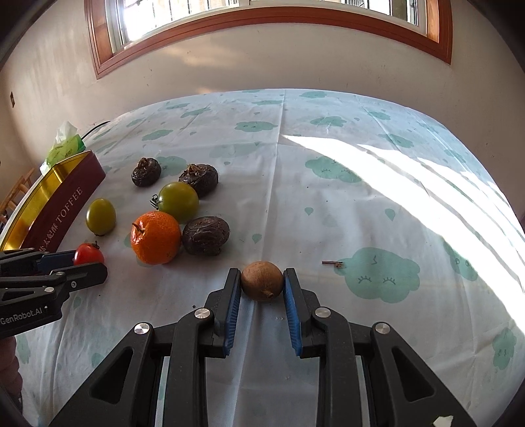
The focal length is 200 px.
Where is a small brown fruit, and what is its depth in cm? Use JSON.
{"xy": [262, 280], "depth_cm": 10.7}
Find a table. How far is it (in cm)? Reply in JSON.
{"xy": [361, 204], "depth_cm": 16.7}
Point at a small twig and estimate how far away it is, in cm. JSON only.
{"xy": [335, 263], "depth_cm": 13.3}
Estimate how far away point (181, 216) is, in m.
0.152
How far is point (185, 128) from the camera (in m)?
0.311
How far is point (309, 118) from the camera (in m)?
0.301
